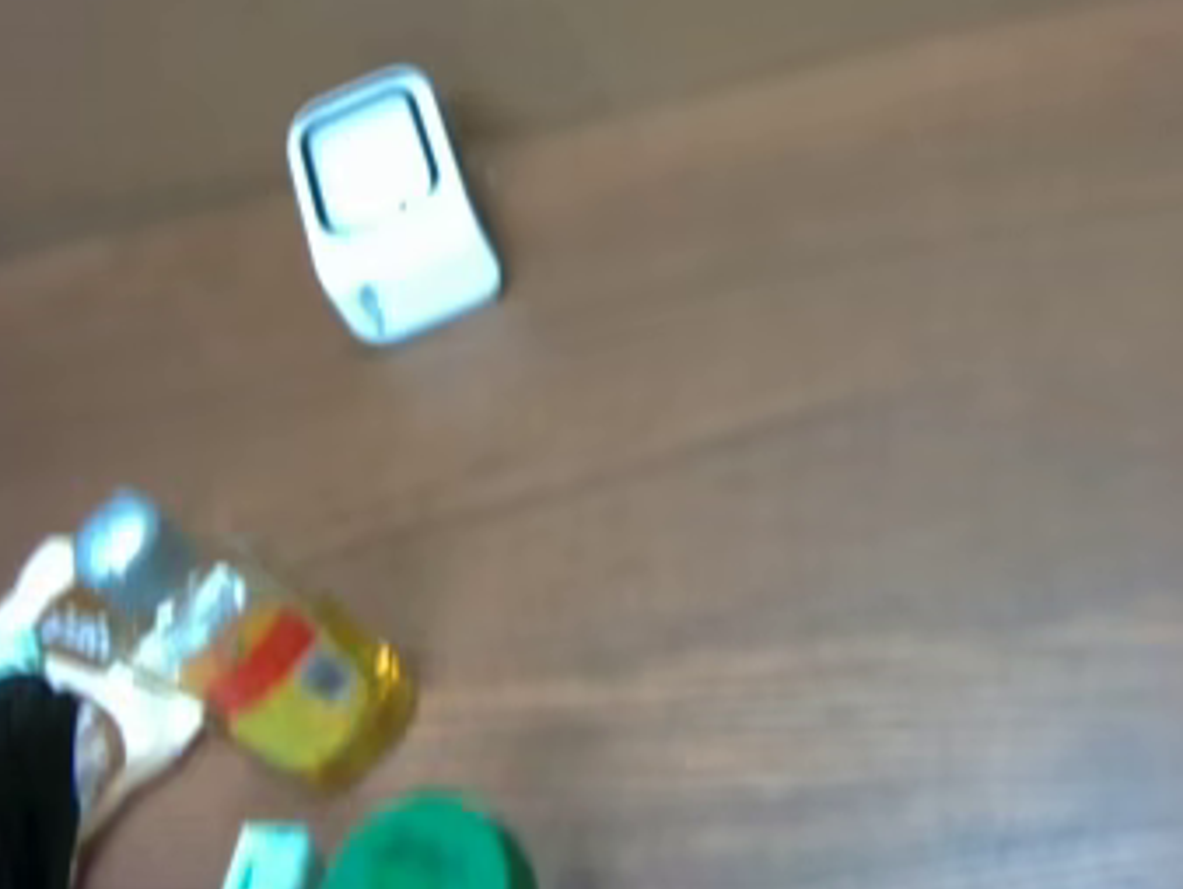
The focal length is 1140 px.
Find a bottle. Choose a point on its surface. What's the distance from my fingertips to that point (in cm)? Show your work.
Where the fingertips would meet: at (673, 734), depth ≈ 9.5 cm
Bottle: at (302, 684), depth ≈ 42.1 cm
Forward = object depth - fingertip depth = 42.1 - 9.5 = 32.6 cm
Right of the fingertips ≈ -13.9 cm
Down from the fingertips ≈ 10.2 cm
Distance = √(forward² + right² + down²) = √(32.6² + (-13.9)² + 10.2²) = 36.9 cm
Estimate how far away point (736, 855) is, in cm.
40.1
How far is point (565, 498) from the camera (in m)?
0.530
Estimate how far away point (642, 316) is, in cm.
59.4
